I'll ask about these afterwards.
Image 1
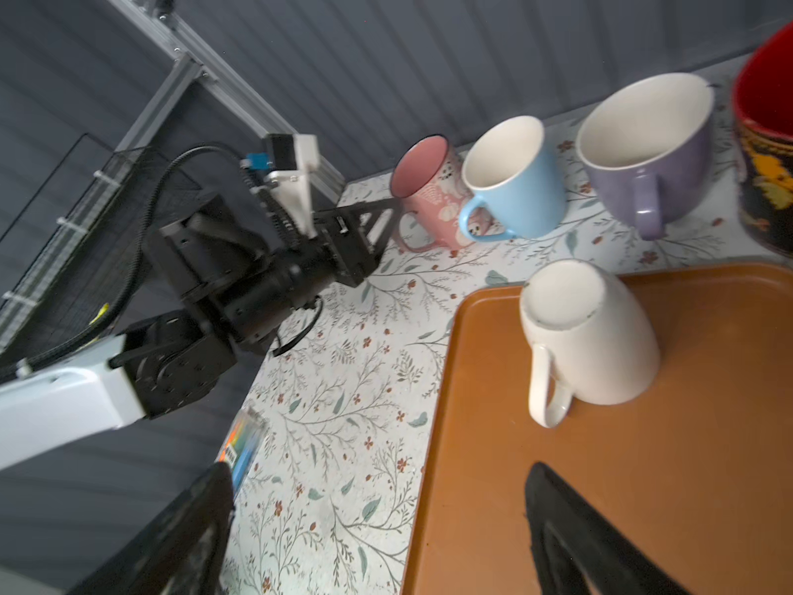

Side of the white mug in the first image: right.
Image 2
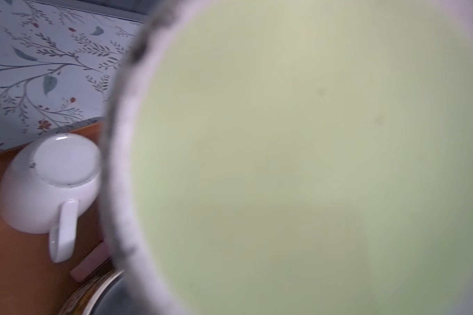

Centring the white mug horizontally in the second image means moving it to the right.
